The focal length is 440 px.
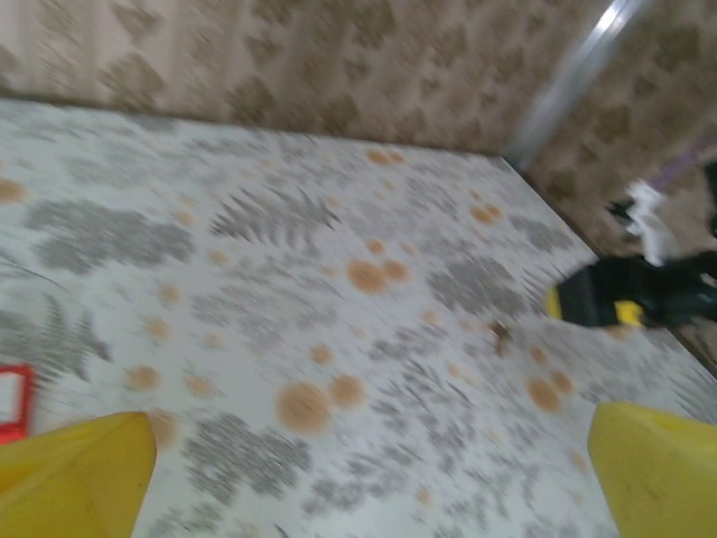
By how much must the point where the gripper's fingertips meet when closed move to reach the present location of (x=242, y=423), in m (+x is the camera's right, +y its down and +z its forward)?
(-0.087, 0.074, 0.215)

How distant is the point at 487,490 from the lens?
13.69 inches

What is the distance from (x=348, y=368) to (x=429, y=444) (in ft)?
0.30

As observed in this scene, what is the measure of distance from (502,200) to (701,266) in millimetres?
408

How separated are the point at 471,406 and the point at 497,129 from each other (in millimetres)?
625

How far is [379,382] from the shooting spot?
1.245 feet

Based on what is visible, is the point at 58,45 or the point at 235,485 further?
the point at 58,45

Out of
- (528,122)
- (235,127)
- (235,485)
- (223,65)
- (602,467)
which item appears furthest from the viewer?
(528,122)

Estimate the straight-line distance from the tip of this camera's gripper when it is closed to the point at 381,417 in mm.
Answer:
277

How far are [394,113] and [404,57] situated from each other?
9.2 centimetres

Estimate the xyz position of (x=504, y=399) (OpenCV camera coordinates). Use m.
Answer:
(0.139, 0.127, 0.425)

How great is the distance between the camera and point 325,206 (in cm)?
52.8

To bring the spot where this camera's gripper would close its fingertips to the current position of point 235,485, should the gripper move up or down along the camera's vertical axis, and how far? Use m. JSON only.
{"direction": "down", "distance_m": 0.105}

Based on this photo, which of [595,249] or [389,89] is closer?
[389,89]

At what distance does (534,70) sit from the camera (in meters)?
0.77

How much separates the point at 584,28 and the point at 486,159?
0.877ft

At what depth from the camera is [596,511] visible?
375mm

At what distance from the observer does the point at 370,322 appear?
42.5 centimetres

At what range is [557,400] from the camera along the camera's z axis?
45.3cm

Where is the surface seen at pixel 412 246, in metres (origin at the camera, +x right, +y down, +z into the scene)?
(0.063, -0.029, 0.544)

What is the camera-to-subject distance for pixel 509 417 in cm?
41.0

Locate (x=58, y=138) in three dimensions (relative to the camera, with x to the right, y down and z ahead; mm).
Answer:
(-303, -131, 431)

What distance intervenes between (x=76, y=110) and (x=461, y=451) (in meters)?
0.52

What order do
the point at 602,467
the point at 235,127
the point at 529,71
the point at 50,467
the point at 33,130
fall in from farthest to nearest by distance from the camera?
1. the point at 529,71
2. the point at 235,127
3. the point at 33,130
4. the point at 602,467
5. the point at 50,467

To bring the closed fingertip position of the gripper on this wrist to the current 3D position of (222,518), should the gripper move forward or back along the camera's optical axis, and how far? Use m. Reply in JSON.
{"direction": "forward", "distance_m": 0.170}

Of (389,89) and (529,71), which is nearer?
(389,89)

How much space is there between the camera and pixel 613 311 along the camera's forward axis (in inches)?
15.04
